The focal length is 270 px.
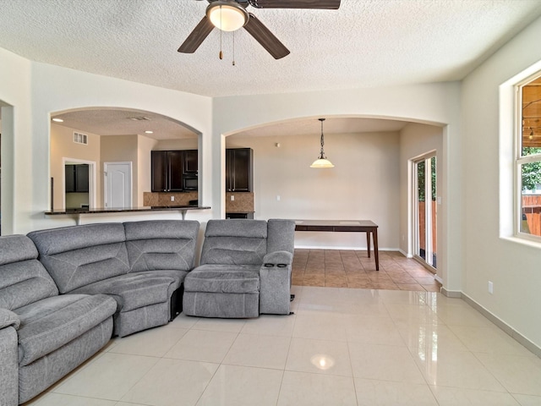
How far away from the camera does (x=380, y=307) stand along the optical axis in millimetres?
3037

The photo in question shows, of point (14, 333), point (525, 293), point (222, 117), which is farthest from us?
point (222, 117)

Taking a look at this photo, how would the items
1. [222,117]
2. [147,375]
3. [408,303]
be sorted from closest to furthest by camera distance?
[147,375], [408,303], [222,117]

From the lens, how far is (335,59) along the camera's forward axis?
2.75 m

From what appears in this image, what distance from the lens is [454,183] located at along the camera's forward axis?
3336 mm

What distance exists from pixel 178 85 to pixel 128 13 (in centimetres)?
143

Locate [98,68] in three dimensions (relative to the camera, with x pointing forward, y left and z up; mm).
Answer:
(2973, 1860, 1448)

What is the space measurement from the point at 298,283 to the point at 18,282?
2.97m

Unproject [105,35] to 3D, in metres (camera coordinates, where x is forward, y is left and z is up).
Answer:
(2.34, 1.41, 1.43)

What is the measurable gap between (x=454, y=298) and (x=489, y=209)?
4.06ft

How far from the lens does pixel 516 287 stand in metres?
2.35

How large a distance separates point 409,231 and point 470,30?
148 inches

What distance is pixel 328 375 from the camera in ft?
6.15

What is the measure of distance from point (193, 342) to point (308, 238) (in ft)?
13.9

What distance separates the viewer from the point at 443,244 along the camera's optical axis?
355 centimetres

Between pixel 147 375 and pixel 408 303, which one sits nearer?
pixel 147 375

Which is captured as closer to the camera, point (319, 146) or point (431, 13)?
point (431, 13)

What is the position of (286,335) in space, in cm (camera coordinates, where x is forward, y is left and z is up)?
(242, -14, -117)

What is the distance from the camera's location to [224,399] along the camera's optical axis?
165 cm

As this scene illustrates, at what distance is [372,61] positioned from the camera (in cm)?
279

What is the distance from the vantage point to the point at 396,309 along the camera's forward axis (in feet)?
9.81

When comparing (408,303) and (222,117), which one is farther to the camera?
(222,117)

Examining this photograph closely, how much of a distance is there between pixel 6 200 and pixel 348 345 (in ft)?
11.2
